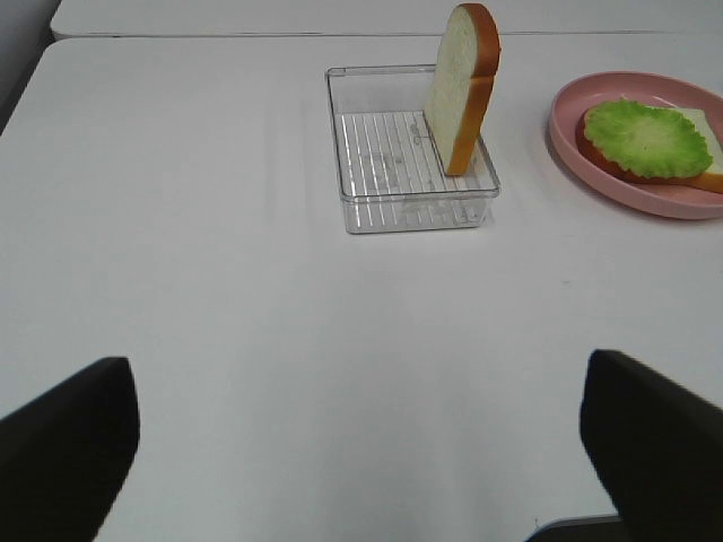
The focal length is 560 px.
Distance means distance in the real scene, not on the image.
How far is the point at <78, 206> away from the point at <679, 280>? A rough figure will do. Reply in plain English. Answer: distance from the point at <78, 206> to the point at <679, 280> is roughly 51 centimeters
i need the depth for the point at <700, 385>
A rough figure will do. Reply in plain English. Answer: The camera's distance to the point at <700, 385> comes out to 39 centimeters.
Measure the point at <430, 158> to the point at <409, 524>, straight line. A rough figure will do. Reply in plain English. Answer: Between the point at <430, 158> and the point at <409, 524>, the distance is 34 centimeters.
